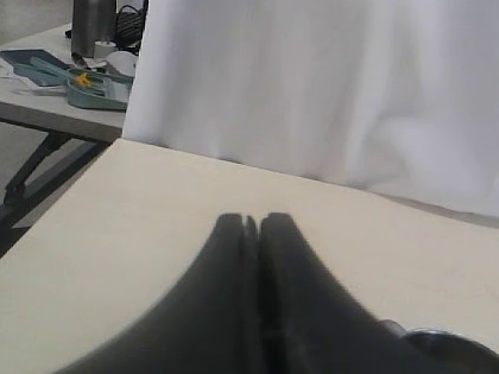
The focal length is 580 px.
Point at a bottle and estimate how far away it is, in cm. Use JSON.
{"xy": [95, 10], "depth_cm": 115.2}
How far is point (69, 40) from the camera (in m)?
1.259
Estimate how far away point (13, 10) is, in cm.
382.5
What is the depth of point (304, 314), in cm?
7.7
